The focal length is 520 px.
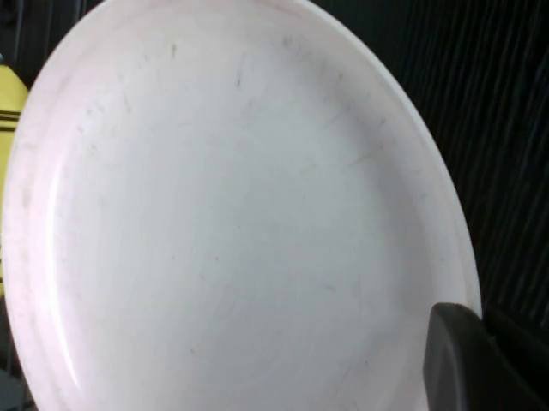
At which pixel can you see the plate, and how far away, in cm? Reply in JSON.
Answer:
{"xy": [232, 214], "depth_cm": 17.9}

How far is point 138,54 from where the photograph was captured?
184mm

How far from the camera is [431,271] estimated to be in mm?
149

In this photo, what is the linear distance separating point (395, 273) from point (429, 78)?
0.154 meters

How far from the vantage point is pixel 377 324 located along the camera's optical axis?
0.158 meters

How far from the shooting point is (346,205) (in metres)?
0.160

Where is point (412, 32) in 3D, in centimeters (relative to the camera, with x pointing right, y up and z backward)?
(7.5, 9.5, -27.7)

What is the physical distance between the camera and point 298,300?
168mm

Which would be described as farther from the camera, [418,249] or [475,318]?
[418,249]

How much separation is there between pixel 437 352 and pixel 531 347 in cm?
2.2

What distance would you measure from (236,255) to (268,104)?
0.172ft

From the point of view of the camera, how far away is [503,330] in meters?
0.098

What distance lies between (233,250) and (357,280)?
45mm

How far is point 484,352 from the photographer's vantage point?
0.089 meters

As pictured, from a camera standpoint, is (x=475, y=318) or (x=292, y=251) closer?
(x=475, y=318)

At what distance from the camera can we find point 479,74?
261 millimetres

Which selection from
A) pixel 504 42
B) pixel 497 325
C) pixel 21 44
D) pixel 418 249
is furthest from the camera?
pixel 21 44

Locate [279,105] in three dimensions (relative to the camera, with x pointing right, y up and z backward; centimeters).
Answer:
(0.3, 3.4, -16.7)
